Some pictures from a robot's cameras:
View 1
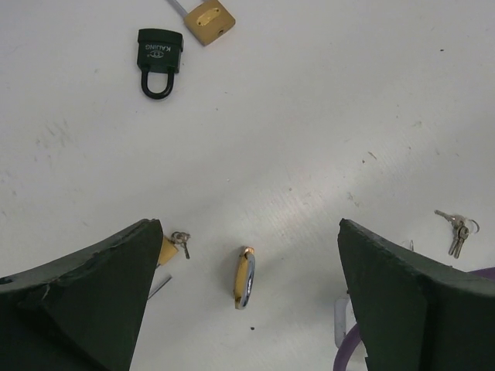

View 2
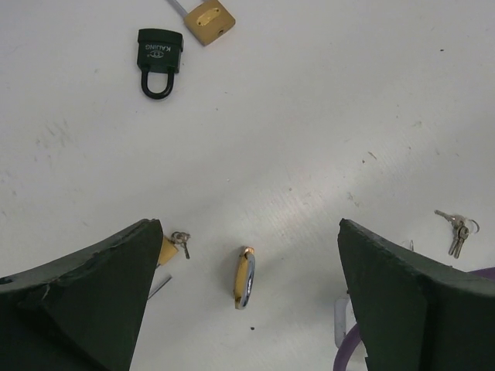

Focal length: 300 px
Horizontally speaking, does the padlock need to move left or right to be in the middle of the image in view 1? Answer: right
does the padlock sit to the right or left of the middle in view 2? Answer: left
